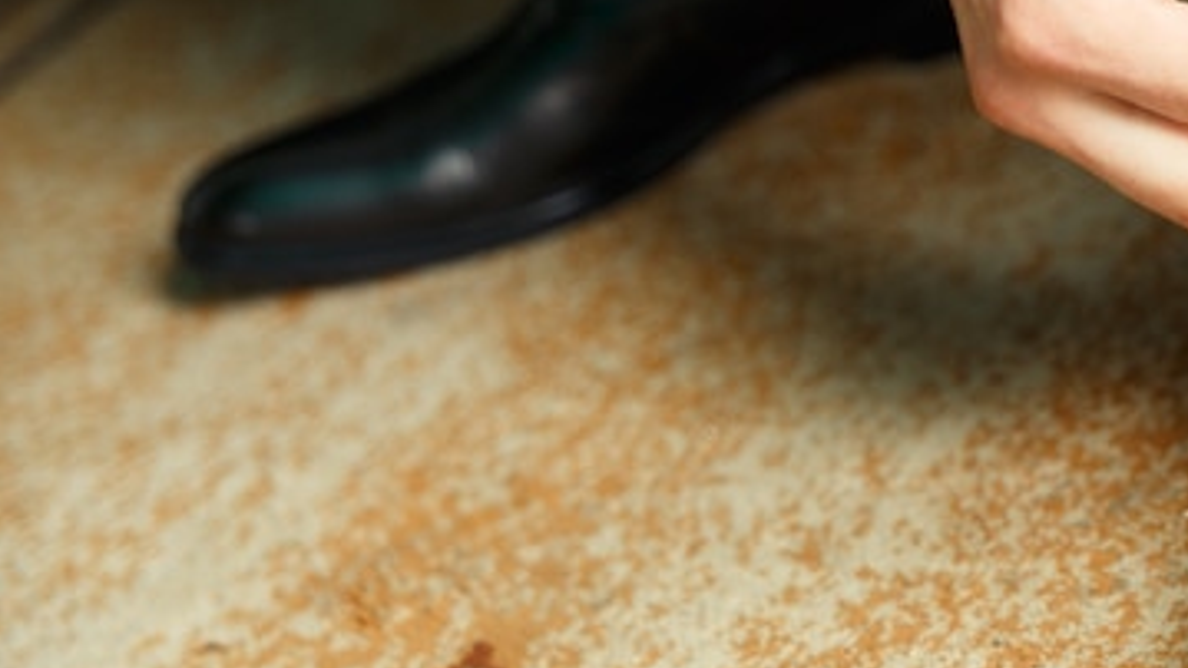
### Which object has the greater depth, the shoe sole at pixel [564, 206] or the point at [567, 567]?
The shoe sole at pixel [564, 206] lies farther out.

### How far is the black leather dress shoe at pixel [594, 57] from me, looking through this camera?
Depth: 36.0 inches.

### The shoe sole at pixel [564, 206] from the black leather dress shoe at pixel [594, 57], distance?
approx 1.6 inches

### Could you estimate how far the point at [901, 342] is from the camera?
It's about 32.1 inches away.

